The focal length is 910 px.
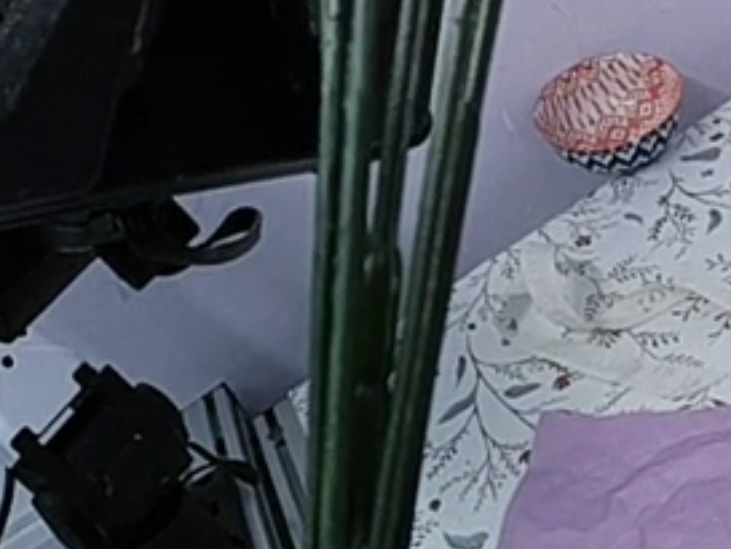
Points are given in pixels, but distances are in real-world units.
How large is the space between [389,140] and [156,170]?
2.22 inches

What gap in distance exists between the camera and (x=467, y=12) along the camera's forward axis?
0.076m

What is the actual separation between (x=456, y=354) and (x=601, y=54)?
0.293 metres

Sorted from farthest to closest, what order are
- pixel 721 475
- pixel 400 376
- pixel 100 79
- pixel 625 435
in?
pixel 625 435 > pixel 721 475 > pixel 100 79 > pixel 400 376

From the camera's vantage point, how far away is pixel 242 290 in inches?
27.31

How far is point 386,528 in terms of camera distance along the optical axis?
79 mm

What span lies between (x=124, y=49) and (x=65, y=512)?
1.235 ft

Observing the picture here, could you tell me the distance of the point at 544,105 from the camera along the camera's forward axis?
0.703 meters

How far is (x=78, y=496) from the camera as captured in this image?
0.424 metres

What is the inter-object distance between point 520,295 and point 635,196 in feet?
0.377

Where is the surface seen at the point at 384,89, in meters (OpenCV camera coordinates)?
(0.002, -0.015, 0.075)

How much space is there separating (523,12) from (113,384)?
431 millimetres

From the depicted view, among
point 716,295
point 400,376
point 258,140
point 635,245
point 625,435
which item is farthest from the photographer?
point 635,245

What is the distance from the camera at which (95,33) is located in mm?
97

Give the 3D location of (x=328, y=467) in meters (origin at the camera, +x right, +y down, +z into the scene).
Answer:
(-0.003, 0.017, 0.080)

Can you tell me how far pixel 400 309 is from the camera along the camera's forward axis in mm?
78

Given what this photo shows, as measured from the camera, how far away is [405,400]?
0.078 meters

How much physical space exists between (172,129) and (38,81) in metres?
0.024

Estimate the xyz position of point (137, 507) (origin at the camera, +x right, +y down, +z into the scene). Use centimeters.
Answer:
(-11.4, 11.6, 43.7)

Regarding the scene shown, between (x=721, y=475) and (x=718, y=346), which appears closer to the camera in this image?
(x=721, y=475)

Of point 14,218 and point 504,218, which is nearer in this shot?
point 14,218

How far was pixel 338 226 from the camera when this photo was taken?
0.255 feet

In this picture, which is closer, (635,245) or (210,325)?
(635,245)
